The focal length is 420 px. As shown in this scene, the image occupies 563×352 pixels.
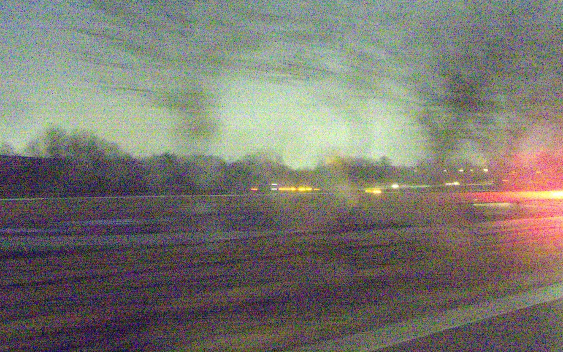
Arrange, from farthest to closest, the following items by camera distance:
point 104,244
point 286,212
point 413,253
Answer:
1. point 104,244
2. point 413,253
3. point 286,212

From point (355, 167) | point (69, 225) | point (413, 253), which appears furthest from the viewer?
point (355, 167)

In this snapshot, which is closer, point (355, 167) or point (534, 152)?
point (355, 167)

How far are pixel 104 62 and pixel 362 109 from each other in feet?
22.1

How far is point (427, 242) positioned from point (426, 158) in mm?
8998

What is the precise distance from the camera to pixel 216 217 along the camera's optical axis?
13.2 ft

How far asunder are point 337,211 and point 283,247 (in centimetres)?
1386

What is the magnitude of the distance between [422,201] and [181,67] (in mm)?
5281

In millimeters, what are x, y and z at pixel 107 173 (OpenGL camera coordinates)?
(-22614, 356, -52108)

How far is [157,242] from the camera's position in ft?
53.4

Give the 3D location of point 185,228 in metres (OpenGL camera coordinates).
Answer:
(-1.98, -1.04, -8.37)

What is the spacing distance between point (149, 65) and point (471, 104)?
10.5 m

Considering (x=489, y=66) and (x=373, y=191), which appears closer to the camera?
(x=373, y=191)

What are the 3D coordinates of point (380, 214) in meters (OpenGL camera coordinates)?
(1.28, -0.48, -5.61)

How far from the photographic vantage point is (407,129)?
17624 mm

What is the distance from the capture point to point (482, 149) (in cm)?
1902

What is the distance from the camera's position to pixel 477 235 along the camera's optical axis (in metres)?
6.21

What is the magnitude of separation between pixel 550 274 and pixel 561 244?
2838 millimetres

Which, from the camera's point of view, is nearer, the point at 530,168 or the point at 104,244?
the point at 104,244

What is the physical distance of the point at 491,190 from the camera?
6.84m

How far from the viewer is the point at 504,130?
18.6 meters

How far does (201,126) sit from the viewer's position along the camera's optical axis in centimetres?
828

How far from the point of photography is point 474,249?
6.72 m
